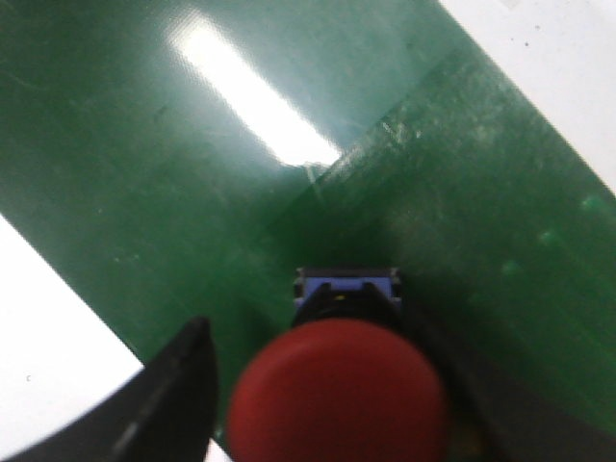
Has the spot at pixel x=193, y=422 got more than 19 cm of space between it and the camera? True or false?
False
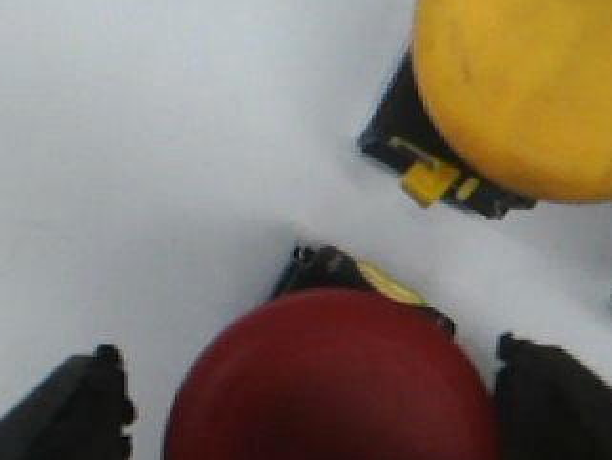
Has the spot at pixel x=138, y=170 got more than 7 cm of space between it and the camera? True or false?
True
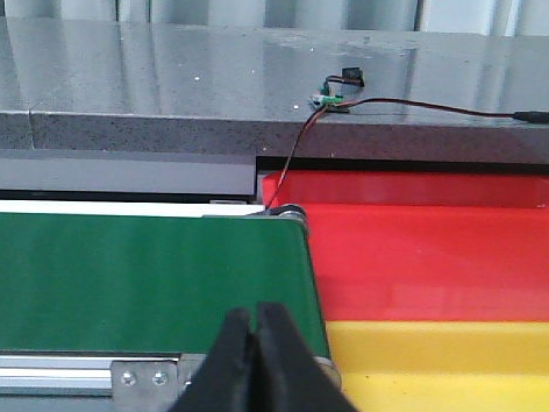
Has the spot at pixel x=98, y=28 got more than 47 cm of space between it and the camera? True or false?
True
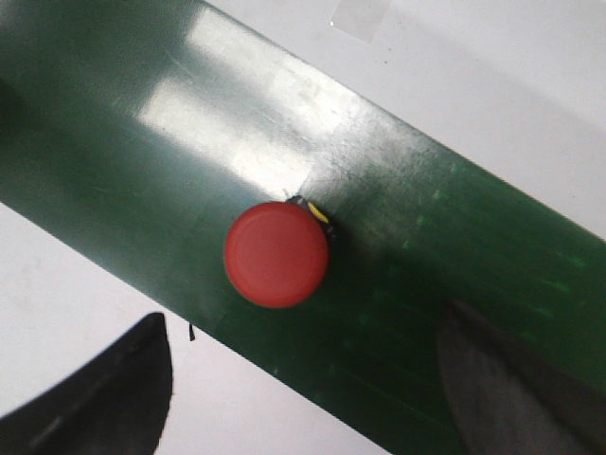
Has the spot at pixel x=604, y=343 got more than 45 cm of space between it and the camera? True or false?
False
